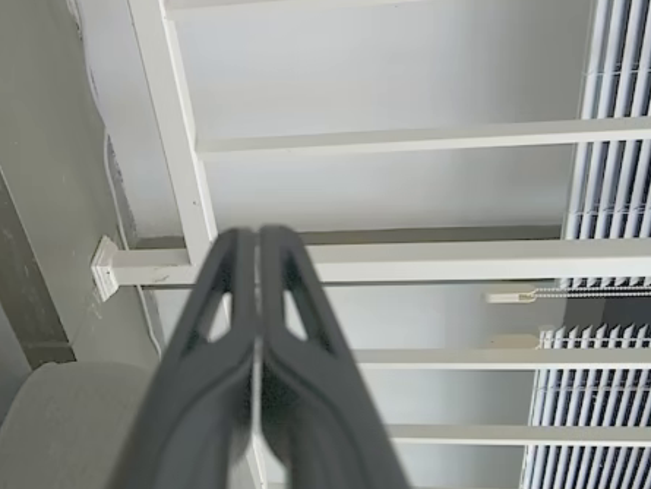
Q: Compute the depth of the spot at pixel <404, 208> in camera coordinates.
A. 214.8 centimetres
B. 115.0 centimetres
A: B. 115.0 centimetres
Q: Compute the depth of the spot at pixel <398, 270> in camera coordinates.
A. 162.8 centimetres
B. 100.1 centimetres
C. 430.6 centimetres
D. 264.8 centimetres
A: B. 100.1 centimetres
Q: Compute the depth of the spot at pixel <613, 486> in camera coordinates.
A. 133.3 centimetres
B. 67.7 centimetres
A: A. 133.3 centimetres
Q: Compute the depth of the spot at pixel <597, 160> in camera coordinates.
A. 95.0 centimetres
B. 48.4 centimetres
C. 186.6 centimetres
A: A. 95.0 centimetres
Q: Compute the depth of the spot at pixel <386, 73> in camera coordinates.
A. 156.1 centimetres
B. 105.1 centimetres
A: B. 105.1 centimetres
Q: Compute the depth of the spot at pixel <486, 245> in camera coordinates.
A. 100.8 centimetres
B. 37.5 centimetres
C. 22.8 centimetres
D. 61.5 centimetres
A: A. 100.8 centimetres
